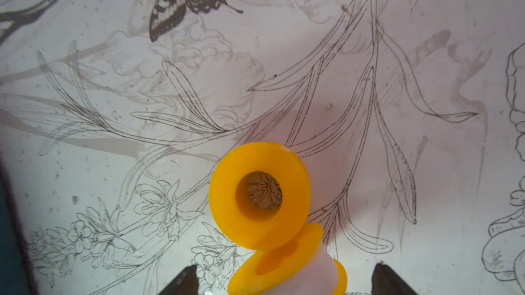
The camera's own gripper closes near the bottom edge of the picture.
Along the line the hand is pointing, how far ahead of the fingertips does the yellow spool near x=259, y=229 lie? Reply in plain English.

The yellow spool near x=259, y=229: 3.1cm.

I need to line up with the yellow spool near x=259, y=229. How far sideways? Reply in plain English.

Something like 1.6cm to the left.

